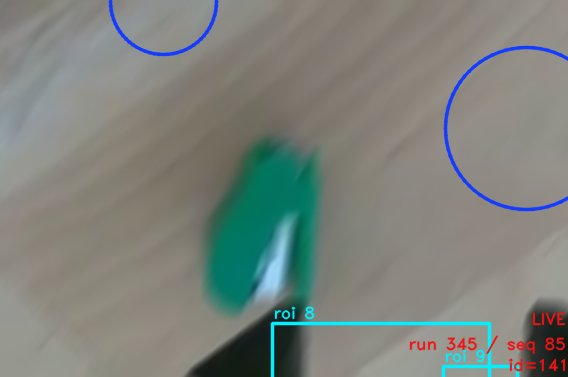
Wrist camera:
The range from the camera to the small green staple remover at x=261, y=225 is 0.155 metres.
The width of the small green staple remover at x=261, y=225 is 0.027 metres.
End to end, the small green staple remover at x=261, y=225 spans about 0.038 metres.
